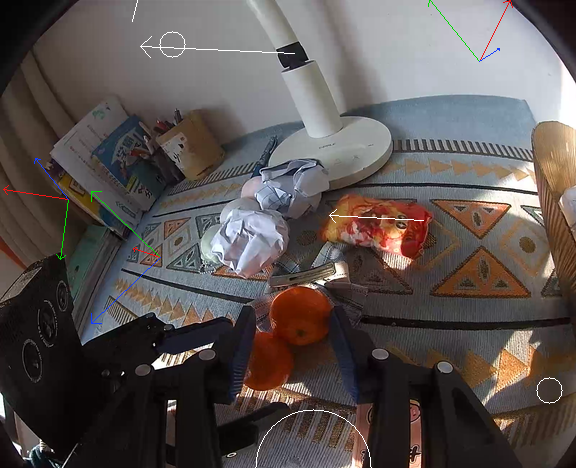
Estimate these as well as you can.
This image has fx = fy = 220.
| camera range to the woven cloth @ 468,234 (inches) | 5.2 |
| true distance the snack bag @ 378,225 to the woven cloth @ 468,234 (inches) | 3.1 |
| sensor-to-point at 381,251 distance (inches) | 6.3 |
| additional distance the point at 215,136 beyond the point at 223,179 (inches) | 2.1 |
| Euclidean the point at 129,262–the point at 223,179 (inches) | 9.6 |
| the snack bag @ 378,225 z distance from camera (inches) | 5.8 |
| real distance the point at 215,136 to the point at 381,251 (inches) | 16.0 |
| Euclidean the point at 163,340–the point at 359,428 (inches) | 5.4 |
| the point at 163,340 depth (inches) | 5.2 |
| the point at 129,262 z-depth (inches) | 13.6 |
